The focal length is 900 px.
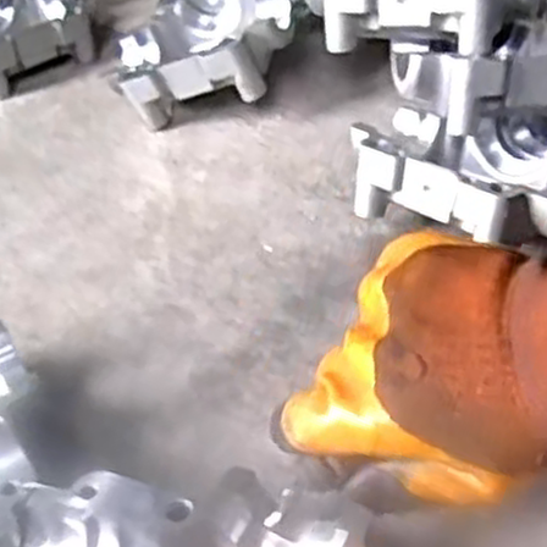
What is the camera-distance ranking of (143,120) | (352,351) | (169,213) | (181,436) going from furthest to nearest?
(143,120), (169,213), (181,436), (352,351)

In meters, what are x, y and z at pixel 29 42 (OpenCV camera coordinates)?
(-0.191, -0.181, 0.739)

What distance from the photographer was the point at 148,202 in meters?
0.60

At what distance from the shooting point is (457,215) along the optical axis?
0.48 metres

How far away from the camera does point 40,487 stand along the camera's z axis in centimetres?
36.2

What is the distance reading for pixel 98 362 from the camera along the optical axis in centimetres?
47.4

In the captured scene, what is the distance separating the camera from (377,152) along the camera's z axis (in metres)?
0.51

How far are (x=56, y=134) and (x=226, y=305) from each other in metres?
0.25

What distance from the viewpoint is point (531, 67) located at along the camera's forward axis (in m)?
0.52

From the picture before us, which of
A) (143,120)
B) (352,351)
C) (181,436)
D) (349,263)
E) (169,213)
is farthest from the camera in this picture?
(143,120)

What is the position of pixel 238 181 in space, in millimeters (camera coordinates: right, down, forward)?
(-23, -61, 609)

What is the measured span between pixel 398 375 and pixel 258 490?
0.08m

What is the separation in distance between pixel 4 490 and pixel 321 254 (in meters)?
0.24

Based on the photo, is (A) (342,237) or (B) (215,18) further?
(B) (215,18)

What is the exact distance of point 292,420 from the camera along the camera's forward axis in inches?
13.43

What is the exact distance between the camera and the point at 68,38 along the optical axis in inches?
29.74

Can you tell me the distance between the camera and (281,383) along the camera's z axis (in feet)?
1.50

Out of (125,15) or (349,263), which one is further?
(125,15)

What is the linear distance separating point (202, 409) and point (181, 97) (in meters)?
0.28

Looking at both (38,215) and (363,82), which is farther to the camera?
(363,82)

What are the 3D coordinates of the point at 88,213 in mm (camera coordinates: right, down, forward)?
(-120, -39, 600)

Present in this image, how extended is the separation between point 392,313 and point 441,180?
0.577 feet

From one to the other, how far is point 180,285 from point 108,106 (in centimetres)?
23.7
